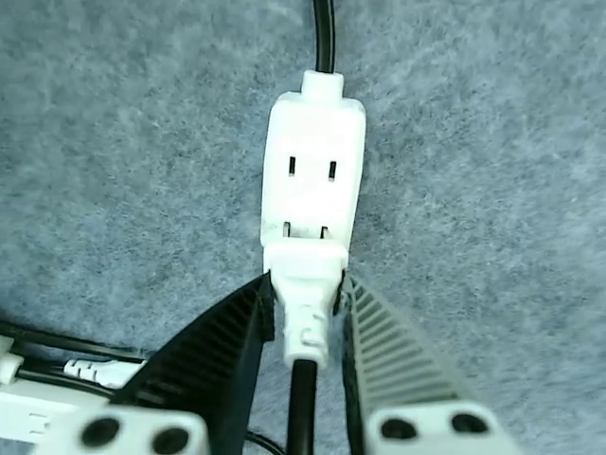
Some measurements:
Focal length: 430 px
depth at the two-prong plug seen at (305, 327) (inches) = 4.7
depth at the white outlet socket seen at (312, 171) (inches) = 5.0
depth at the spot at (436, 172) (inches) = 5.9
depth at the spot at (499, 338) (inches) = 7.3
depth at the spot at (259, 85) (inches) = 5.4
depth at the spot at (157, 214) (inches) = 6.3
